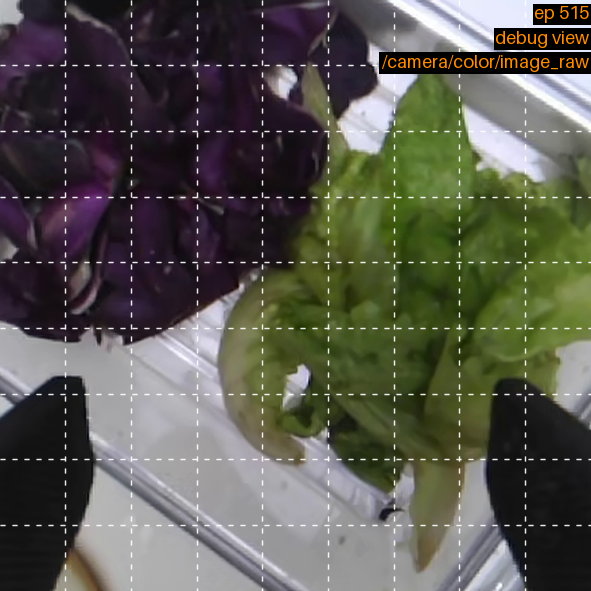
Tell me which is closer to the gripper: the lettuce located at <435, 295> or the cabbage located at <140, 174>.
The lettuce
